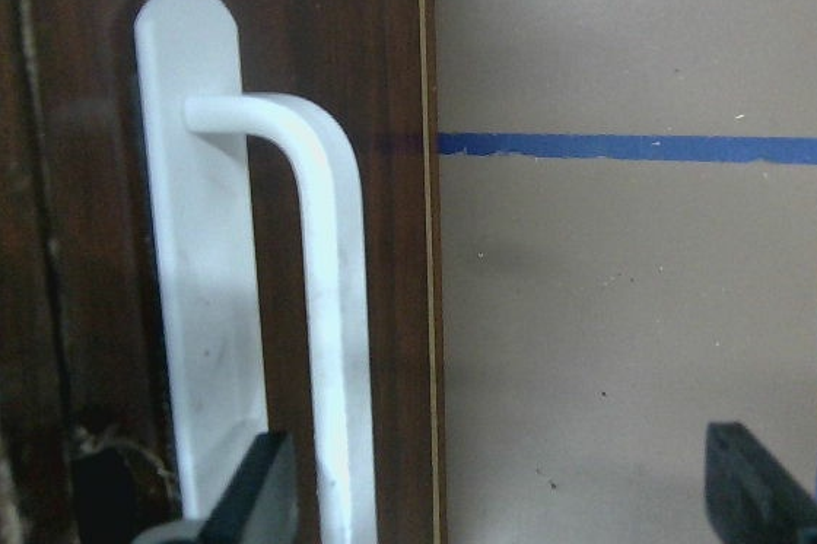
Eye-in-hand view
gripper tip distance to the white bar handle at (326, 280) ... 6.2 centimetres
